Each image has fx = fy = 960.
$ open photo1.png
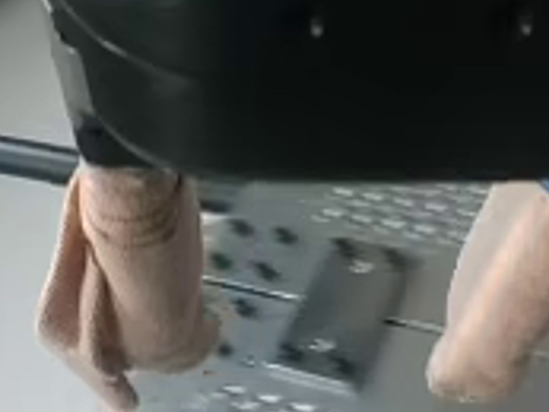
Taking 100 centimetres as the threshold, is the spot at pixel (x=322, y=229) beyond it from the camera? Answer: nope
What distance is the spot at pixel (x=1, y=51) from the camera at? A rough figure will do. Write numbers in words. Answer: two hundred eighteen centimetres
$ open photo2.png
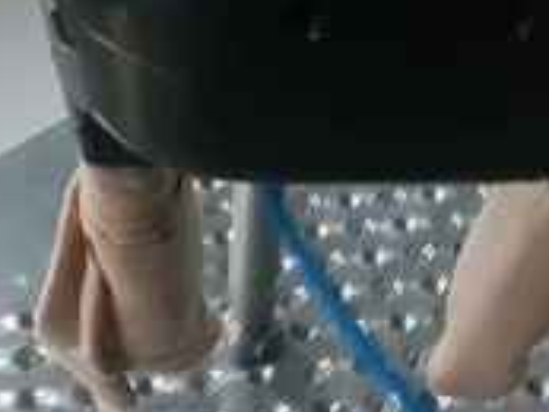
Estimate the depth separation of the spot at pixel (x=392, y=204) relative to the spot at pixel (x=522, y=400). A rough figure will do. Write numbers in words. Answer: six centimetres
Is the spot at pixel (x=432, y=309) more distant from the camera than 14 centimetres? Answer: yep
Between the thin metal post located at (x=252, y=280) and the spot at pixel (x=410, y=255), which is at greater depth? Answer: the spot at pixel (x=410, y=255)
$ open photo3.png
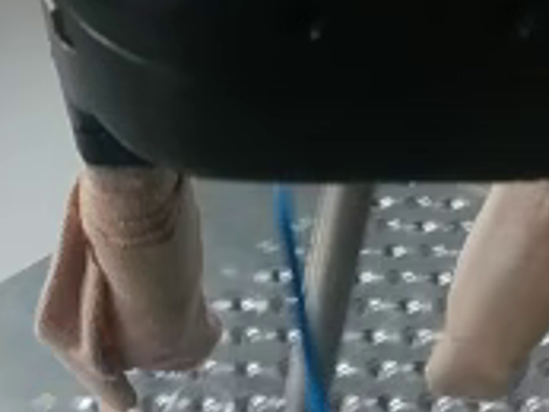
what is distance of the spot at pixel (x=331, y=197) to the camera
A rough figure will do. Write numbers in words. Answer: twenty-one centimetres
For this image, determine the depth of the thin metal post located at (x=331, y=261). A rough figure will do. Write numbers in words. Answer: twenty-three centimetres
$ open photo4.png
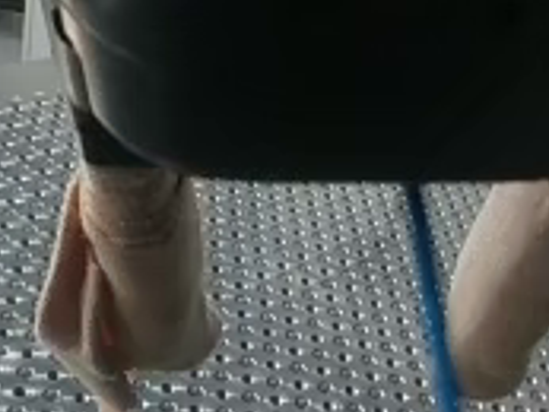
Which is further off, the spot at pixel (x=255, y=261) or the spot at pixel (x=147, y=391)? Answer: the spot at pixel (x=255, y=261)
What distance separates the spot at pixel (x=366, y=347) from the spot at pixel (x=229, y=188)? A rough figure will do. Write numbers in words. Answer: eighteen centimetres
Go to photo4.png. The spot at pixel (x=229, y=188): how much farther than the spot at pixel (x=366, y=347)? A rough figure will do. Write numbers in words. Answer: twelve centimetres
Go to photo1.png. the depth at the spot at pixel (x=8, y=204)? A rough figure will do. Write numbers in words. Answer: one hundred seventy-seven centimetres
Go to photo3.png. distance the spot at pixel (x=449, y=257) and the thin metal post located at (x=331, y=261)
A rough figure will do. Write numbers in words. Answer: thirteen centimetres
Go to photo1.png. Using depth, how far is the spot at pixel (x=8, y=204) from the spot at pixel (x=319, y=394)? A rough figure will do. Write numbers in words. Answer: one hundred thirty-eight centimetres
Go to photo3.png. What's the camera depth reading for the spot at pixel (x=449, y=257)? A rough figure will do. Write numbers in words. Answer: thirty-four centimetres
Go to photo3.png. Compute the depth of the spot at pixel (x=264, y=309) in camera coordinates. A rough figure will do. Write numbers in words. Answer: thirty-two centimetres
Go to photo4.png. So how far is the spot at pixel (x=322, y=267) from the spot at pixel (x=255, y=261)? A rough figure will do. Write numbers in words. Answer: four centimetres
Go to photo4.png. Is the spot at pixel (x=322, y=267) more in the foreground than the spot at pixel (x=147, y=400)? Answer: nope
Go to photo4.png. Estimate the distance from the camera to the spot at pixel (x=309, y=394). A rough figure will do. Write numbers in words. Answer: fifty centimetres
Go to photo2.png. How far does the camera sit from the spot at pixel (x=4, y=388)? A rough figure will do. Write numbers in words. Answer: twenty-three centimetres
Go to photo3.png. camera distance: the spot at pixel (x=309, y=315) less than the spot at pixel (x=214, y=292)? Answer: yep
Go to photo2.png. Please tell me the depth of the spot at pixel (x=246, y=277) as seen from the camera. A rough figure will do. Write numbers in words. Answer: twenty-four centimetres
